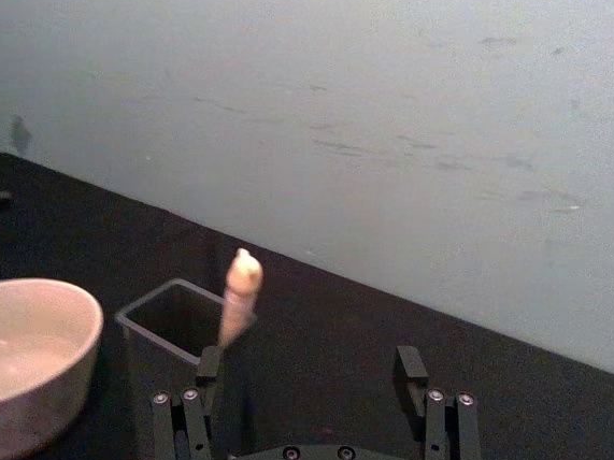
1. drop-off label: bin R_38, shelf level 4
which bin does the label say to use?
the label says to use bin R_38.
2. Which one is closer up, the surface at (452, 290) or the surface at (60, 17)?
The surface at (452, 290) is nearer.
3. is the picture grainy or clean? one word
grainy
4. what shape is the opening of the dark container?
roughly rectangular
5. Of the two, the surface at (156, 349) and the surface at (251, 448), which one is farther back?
It would be the surface at (251, 448).
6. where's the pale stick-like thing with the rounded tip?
it's sticking up out of the dark container.
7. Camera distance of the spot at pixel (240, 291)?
0.220 m, roughly.
